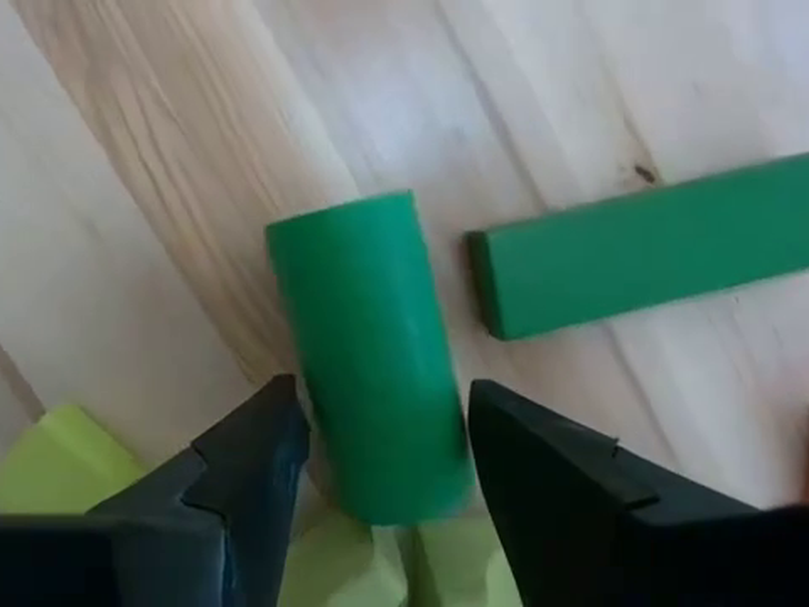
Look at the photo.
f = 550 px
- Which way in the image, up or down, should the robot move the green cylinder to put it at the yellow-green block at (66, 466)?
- Down
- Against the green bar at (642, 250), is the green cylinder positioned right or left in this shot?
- Left
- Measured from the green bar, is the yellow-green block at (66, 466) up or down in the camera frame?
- Down
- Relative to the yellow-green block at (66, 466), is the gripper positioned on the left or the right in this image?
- Right
